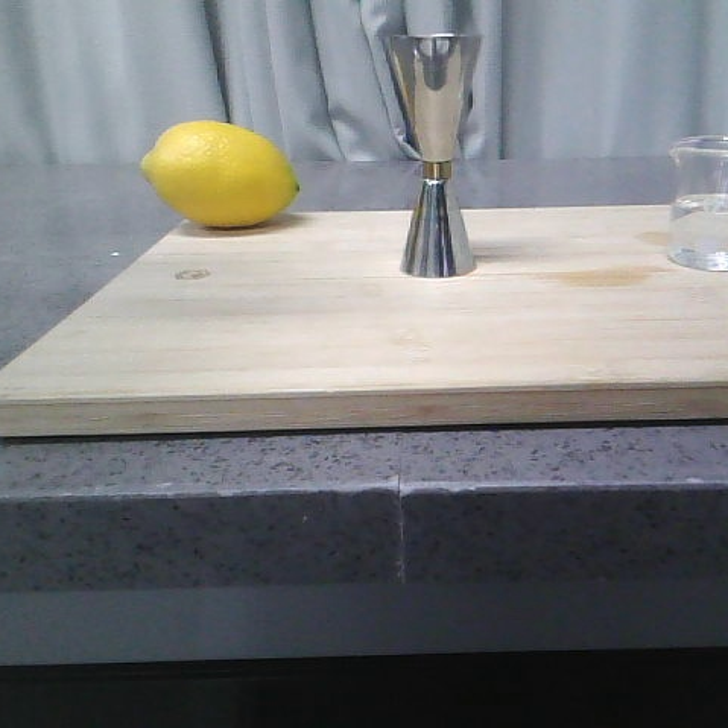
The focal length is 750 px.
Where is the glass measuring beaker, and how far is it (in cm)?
(713, 228), 37.3 cm
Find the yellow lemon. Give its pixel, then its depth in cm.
(218, 174), 43.7 cm
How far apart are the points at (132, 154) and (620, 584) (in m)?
0.762
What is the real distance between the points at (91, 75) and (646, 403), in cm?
76.7
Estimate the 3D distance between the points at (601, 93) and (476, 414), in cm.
65.8
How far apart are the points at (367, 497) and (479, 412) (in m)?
0.052
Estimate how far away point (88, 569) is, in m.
0.252
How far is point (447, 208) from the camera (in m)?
0.382
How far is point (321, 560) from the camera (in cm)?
25.3
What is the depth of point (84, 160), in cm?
82.3
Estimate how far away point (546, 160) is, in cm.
85.1
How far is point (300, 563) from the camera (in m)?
0.254
